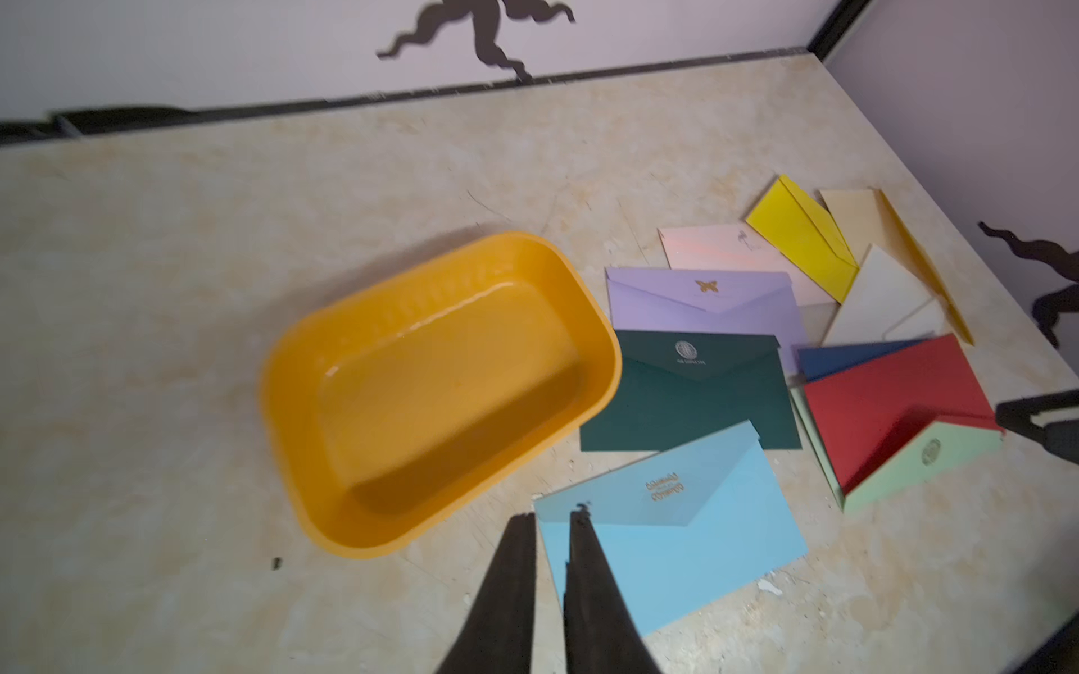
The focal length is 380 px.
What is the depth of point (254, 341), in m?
0.322
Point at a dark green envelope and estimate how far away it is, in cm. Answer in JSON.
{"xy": [702, 382], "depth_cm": 37.7}
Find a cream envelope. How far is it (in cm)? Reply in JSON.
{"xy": [889, 310], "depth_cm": 44.9}
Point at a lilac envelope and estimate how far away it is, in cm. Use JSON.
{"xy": [665, 300], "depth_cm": 40.6}
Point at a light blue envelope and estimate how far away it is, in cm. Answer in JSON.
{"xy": [694, 525], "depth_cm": 32.5}
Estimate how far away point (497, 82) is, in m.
0.512
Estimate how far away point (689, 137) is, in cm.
51.1
